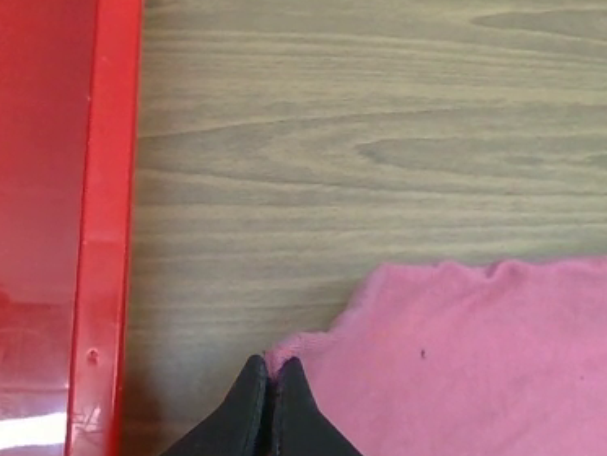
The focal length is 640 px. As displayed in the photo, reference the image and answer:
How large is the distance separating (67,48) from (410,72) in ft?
0.50

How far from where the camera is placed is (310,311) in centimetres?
26.4

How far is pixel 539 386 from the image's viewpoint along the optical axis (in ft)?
0.87

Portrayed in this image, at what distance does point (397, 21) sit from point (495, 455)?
0.20 metres

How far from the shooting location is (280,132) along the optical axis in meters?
0.28

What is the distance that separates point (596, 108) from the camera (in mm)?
317

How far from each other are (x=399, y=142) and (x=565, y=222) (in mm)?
86

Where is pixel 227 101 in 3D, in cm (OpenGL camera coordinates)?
(-3.3, 5.4, -28.5)

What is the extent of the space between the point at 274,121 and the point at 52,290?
0.12 m

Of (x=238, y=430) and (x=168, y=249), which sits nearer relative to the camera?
(x=238, y=430)

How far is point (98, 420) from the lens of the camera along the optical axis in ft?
0.54

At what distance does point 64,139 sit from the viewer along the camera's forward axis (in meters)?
0.27

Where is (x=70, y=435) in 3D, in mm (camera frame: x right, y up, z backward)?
(-62, -55, -164)

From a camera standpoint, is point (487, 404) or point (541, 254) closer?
point (487, 404)

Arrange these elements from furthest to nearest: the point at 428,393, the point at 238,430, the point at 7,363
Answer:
the point at 428,393 → the point at 7,363 → the point at 238,430

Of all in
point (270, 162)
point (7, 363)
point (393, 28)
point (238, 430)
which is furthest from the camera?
point (393, 28)

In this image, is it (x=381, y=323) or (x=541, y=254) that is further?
(x=541, y=254)

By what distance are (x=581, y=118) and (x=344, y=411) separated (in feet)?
0.61

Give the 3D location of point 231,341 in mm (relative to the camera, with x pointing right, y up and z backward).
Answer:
(-29, -46, -255)

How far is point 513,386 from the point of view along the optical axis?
0.867ft

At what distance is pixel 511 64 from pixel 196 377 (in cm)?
21.0

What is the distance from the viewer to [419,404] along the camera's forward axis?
256 mm

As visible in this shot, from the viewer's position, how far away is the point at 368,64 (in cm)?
30.3
